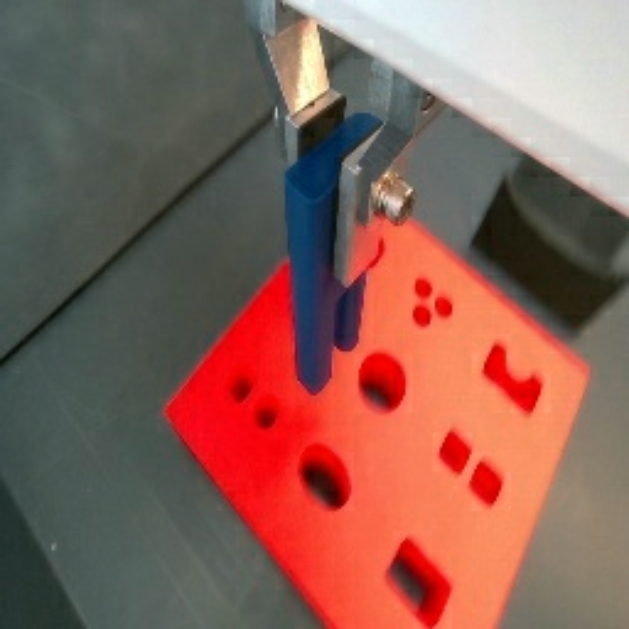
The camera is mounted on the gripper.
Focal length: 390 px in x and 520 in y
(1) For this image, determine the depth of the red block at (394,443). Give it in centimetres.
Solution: From the viewpoint of this photo, the red block at (394,443) is 26.9 cm away.
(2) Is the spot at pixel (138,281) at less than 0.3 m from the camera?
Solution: nope
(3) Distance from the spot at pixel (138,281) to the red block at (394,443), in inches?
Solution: Taking depth into account, the red block at (394,443) and the spot at pixel (138,281) are 10.2 in apart.
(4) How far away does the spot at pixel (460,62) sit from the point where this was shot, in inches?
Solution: The camera sees the spot at pixel (460,62) at a depth of 2.7 in.
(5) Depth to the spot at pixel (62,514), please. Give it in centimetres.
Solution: The spot at pixel (62,514) is at a depth of 28.7 cm.
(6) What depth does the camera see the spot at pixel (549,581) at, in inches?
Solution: The spot at pixel (549,581) lies at roughly 11.2 in from the camera.
